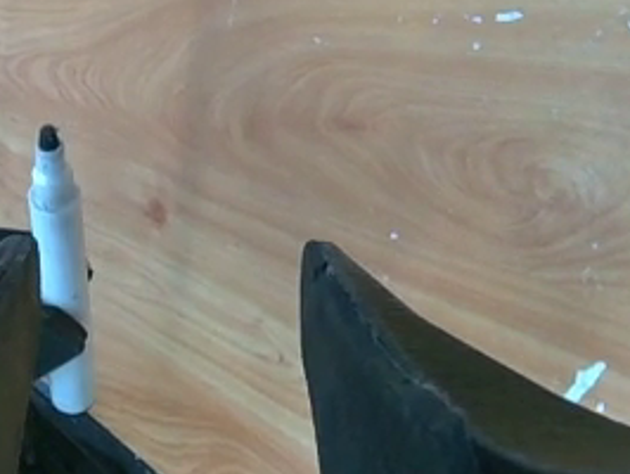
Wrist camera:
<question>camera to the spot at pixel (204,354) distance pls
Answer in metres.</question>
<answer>The spot at pixel (204,354) sits about 0.388 m away.</answer>
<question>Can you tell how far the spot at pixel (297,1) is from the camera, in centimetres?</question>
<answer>The spot at pixel (297,1) sits about 33.5 cm away.</answer>
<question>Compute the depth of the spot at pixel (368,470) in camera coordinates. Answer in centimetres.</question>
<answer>About 10.4 cm.</answer>
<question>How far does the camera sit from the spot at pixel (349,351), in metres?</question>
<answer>Depth: 0.115 m.</answer>
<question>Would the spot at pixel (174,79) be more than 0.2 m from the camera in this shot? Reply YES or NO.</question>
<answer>YES</answer>
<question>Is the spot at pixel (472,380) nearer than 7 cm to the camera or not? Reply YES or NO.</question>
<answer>NO</answer>
